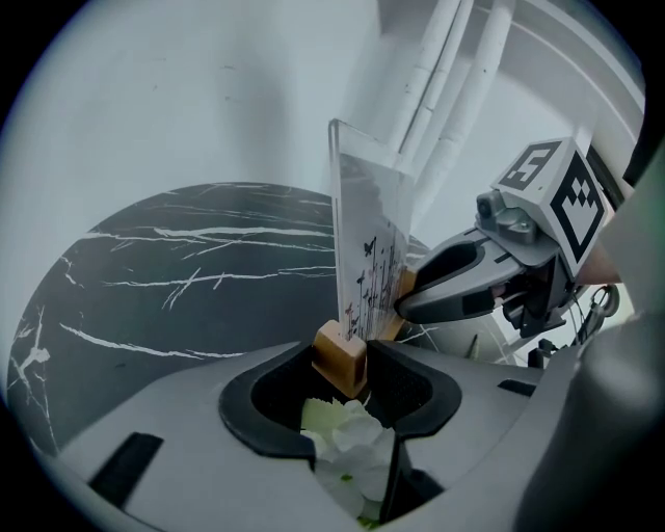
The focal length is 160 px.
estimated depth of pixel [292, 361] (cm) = 7
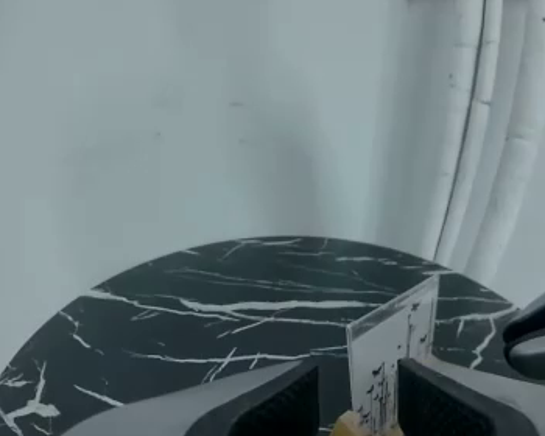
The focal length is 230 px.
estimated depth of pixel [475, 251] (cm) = 46
